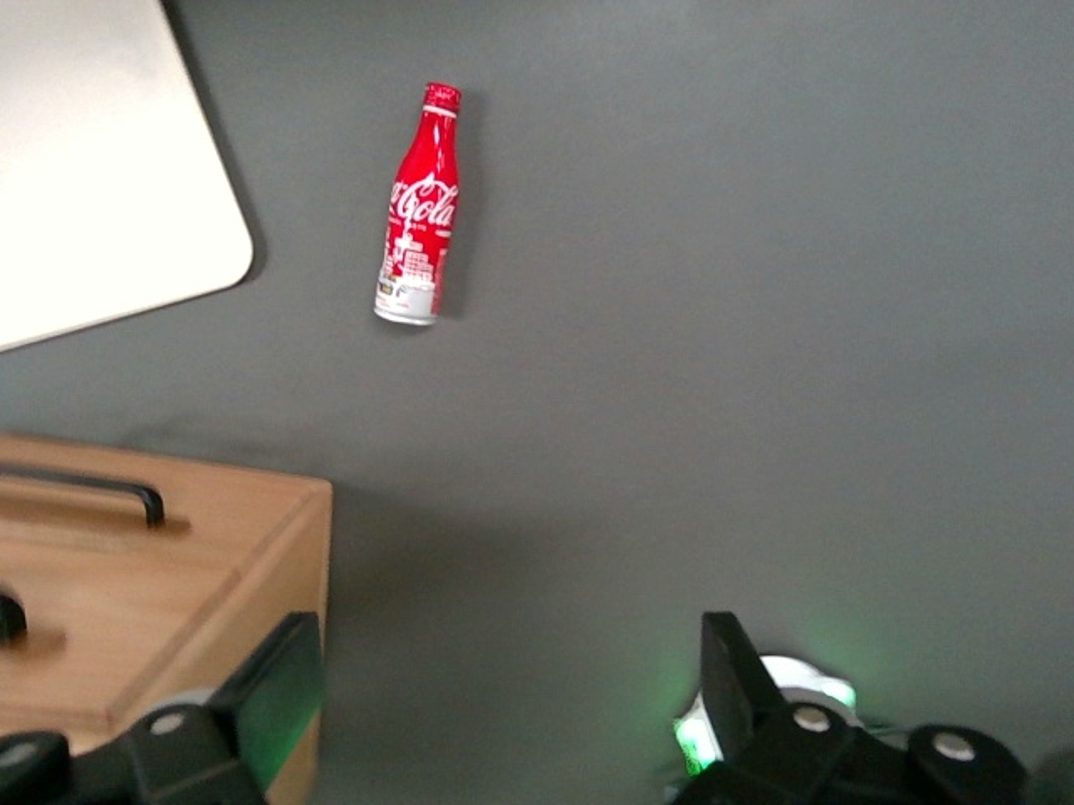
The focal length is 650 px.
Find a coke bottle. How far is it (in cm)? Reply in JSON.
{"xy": [427, 180], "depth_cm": 49.6}
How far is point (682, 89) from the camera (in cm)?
52.6
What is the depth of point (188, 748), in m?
0.089
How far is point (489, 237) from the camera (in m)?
0.555
